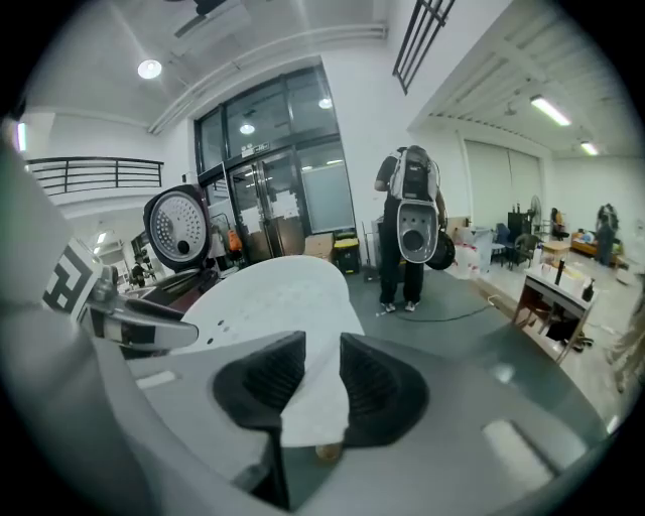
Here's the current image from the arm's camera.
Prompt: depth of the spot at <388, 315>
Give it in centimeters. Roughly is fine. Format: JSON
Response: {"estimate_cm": 140}

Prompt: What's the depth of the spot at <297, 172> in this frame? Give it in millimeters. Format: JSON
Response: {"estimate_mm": 2681}

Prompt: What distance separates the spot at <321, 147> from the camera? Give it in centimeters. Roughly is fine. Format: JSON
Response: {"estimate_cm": 252}

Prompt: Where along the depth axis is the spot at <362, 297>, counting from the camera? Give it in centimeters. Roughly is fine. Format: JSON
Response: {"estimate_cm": 181}

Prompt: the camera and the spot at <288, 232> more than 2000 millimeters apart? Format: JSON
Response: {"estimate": true}

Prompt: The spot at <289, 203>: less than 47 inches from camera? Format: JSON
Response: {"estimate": false}

